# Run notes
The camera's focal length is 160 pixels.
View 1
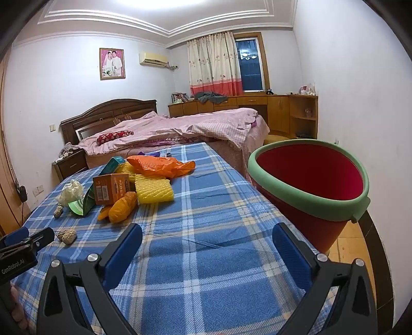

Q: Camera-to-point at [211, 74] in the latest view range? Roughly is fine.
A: That's 3.1 m.
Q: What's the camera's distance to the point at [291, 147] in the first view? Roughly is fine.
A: Roughly 0.3 m from the viewpoint.
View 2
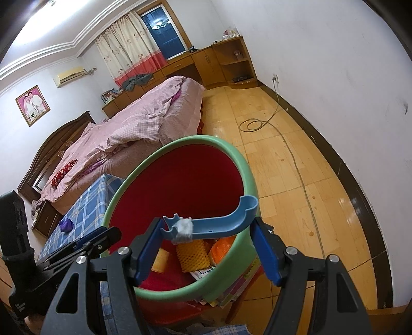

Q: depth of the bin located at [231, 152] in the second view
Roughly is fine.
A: 0.2 m, roughly.
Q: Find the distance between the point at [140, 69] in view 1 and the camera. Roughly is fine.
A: 2.5 m, roughly.
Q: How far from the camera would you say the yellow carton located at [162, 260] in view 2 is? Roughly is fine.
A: About 0.3 m from the camera.
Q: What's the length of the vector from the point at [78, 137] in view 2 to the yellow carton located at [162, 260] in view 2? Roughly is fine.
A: Roughly 2.9 m in a straight line.
